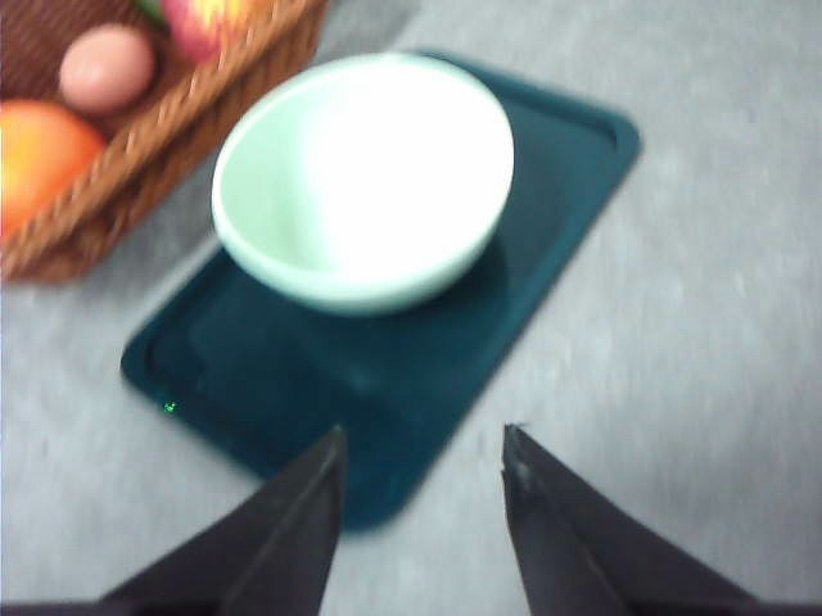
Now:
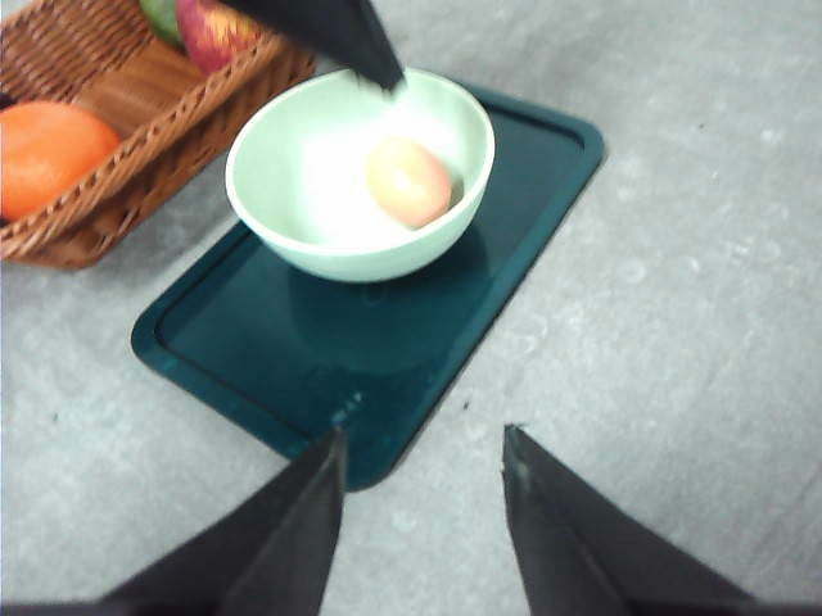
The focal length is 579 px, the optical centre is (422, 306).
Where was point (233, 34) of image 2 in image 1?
[221, 20]
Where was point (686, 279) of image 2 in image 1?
[731, 297]
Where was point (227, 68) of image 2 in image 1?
[215, 64]
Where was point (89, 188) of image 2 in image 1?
[66, 206]
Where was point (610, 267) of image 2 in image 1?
[644, 282]
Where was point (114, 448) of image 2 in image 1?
[104, 484]
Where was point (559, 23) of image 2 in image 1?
out of view
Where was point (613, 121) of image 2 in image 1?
[649, 107]
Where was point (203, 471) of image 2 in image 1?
[197, 514]
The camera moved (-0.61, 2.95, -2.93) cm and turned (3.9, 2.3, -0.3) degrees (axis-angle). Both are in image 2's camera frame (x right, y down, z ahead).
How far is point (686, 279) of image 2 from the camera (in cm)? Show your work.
In image 1: (731, 297)
Lens distortion: small
Corrected for the turn = (731, 297) rotated by (-3.9, -2.3, 0.3) degrees = (702, 338)
Shift in y = 338 - 279 = 59 px
Pixels from centre = 338 - 306 = 32 px
Depth = (focal length * move down - pixels from centre * move ahead) / shift = (579 * 2.95 - 32 * (-2.93)) / 59 = (1708.05 - (-93.76)) / 59 = 1801.81 / 59 = 30.5 cm
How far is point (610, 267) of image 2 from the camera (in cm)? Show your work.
In image 1: (644, 282)
Lens distortion: small
Corrected for the turn = (644, 282) rotated by (-3.9, -2.3, 0.3) degrees = (618, 323)
Shift in y = 323 - 267 = 56 px
Pixels from centre = 323 - 306 = 17 px
Depth = (focal length * move down - pixels from centre * move ahead) / shift = (579 * 2.95 - 17 * (-2.93)) / 56 = (1708.05 - (-49.81)) / 56 = 1757.86 / 56 = 31.4 cm
